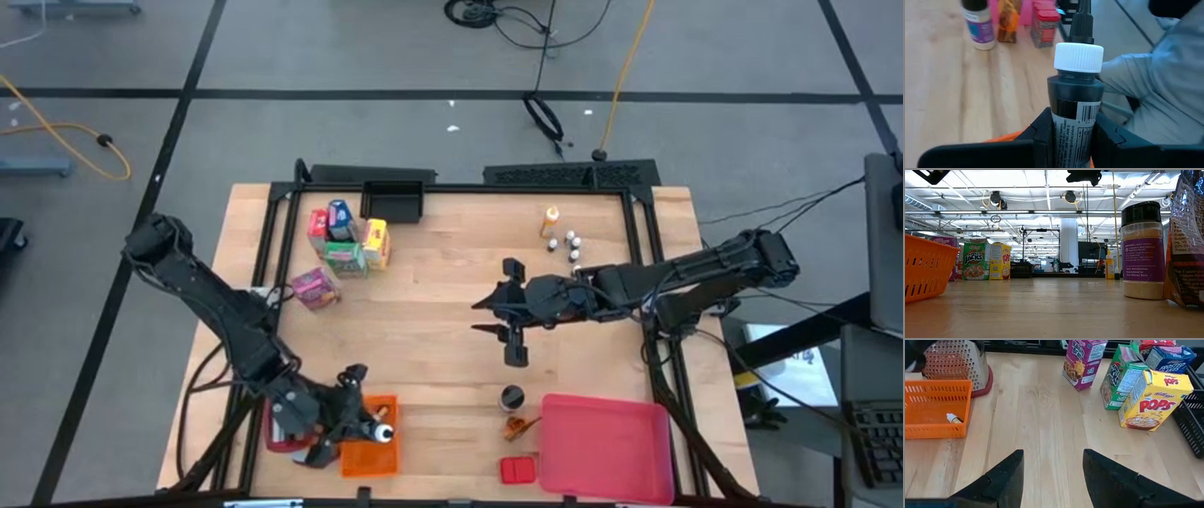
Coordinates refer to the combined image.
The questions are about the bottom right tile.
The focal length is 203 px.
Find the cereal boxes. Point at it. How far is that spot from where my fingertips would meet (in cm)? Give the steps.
Where the fingertips would meet: at (1052, 457), depth ≈ 10.9 cm
Cereal boxes: at (1146, 390), depth ≈ 33.9 cm
Ahead = object depth - fingertip depth = 33.9 - 10.9 = 23.0 cm
Right of the fingertips ≈ 18.0 cm
Down from the fingertips ≈ -7.3 cm
Total distance = sqrt(ahead^2 + right^2 + down^2) = sqrt(23.0^2 + 18.0^2 + (-7.3)^2) = 30.1 cm
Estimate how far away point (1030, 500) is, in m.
0.32
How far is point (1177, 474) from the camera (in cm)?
36.7
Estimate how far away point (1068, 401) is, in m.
0.46
